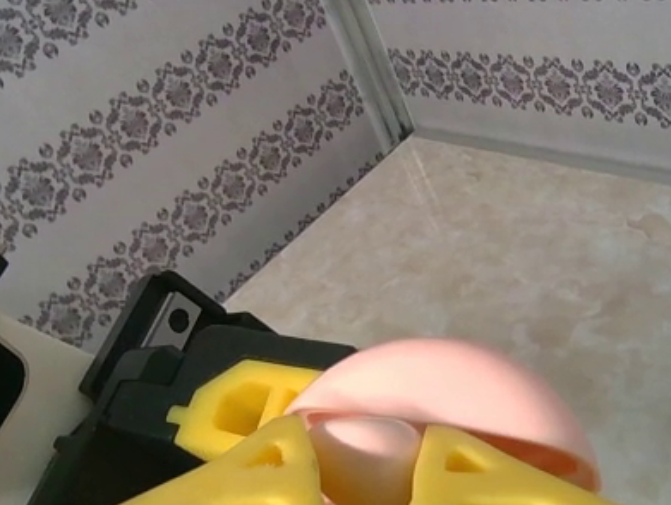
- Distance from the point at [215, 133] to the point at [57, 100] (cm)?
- 18.0 cm
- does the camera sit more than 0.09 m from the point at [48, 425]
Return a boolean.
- true
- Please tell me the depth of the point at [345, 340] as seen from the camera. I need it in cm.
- 64.6 cm
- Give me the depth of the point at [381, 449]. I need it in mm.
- 91 mm
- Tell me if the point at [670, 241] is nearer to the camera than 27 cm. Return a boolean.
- false
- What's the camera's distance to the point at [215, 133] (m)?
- 0.788 m
